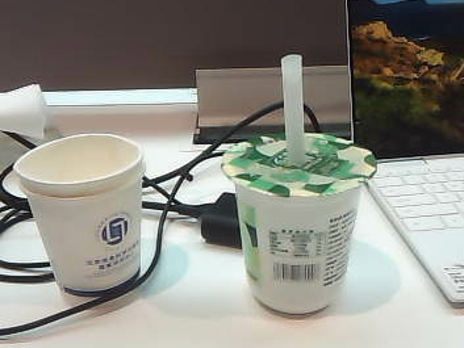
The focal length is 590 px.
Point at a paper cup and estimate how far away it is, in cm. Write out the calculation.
Pixel: (97, 258)
Endpoints: (68, 136), (124, 282)
Apparent size = √((124 - 68)² + (282 - 136)²) = 156 px
Real size ≈ 10.1 cm
Distance = focal length × real size / apparent size = 590 × 10.1 / 156 = 38.2 cm
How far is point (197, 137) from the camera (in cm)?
65.3
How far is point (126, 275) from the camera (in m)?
0.390
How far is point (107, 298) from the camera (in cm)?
38.2
